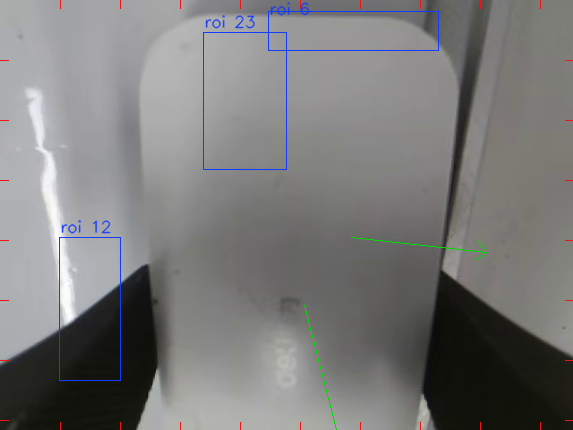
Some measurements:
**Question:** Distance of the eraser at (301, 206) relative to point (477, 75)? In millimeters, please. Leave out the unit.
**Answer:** 59

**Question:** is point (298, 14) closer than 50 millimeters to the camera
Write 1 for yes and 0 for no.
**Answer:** 0

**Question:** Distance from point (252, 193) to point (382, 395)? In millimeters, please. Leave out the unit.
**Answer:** 58

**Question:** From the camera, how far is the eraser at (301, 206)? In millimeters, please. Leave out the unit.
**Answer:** 93

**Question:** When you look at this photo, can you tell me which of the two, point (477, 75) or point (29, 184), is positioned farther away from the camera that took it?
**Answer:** point (29, 184)

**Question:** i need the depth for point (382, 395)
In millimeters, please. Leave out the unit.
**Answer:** 105

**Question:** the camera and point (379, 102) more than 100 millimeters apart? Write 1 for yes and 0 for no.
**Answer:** 0

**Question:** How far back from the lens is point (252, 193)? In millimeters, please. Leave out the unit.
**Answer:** 93

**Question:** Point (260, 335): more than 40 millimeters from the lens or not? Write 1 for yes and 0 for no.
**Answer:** 1

